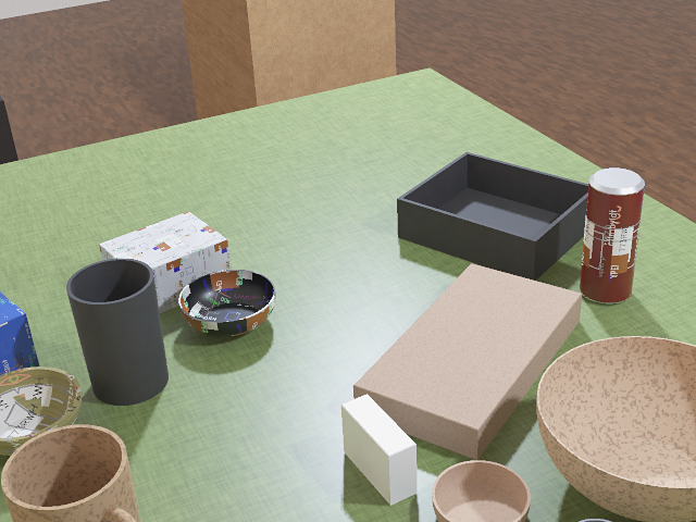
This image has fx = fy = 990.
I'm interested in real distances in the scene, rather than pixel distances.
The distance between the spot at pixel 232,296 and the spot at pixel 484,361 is 11.7 inches.
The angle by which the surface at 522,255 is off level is 90°.
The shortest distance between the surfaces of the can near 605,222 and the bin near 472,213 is 1.8 inches.
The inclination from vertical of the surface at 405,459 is 0°.
